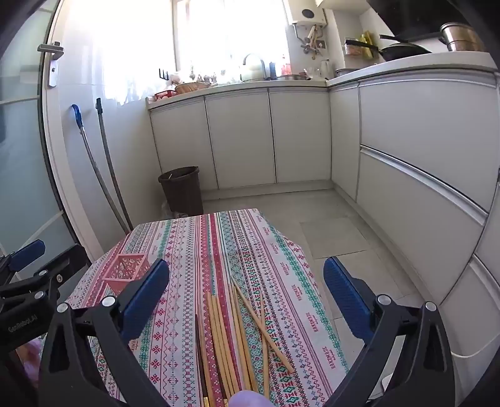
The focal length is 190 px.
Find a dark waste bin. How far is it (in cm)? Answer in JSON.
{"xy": [179, 182], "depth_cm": 102.1}
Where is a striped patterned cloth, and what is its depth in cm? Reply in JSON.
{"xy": [205, 249], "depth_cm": 46.4}
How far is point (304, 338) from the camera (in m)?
0.236
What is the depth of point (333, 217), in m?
1.004
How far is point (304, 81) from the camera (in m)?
0.986
